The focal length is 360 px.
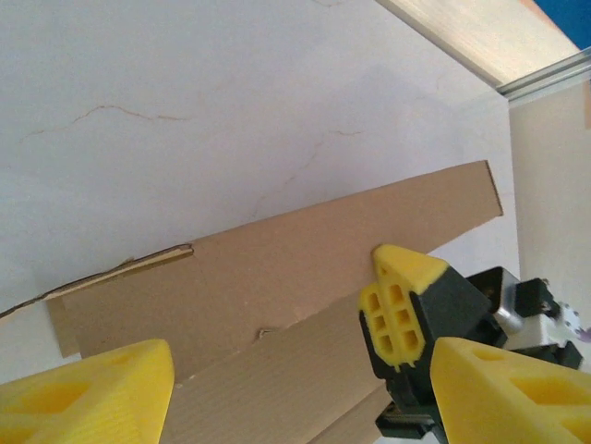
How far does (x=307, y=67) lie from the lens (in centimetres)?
42.6

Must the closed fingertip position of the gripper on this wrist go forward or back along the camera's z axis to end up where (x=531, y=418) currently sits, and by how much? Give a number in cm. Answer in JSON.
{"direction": "back", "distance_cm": 3.7}

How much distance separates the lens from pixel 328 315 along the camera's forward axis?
389 mm

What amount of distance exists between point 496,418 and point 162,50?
1.177 feet

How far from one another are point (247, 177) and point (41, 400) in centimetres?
29.9

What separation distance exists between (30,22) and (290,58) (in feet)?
0.797

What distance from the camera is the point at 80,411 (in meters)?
0.060

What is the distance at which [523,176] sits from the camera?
722mm

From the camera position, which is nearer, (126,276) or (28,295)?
(126,276)

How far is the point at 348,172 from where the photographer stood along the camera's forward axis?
440 mm

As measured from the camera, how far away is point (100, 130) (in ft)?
0.937

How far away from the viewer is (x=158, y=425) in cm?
8.6

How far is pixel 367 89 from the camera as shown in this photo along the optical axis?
0.483 m

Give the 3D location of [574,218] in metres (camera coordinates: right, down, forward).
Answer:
(0.497, -0.005, 0.641)

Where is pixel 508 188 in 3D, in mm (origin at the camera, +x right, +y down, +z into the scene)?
(402, -63, 682)

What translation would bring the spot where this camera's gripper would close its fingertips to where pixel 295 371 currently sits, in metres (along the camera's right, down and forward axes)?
(-0.002, 0.112, 0.261)

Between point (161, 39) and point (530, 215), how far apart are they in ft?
2.311

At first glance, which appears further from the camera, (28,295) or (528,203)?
(528,203)

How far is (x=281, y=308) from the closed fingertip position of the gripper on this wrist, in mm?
83

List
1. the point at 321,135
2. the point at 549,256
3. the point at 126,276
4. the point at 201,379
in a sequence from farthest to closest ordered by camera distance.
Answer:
the point at 549,256 → the point at 321,135 → the point at 201,379 → the point at 126,276

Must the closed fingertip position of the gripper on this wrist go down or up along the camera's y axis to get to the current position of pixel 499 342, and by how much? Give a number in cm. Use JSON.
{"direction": "down", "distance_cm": 3.3}

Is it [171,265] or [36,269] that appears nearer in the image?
[171,265]

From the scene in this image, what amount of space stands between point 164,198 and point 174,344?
184mm

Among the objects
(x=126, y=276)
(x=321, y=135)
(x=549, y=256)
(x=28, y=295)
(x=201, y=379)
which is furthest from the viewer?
(x=549, y=256)

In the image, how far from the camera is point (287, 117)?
1.307 ft

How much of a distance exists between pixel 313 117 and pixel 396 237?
0.235 m

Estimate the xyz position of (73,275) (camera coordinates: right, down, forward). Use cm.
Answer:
(-16.2, 3.9, 26.1)
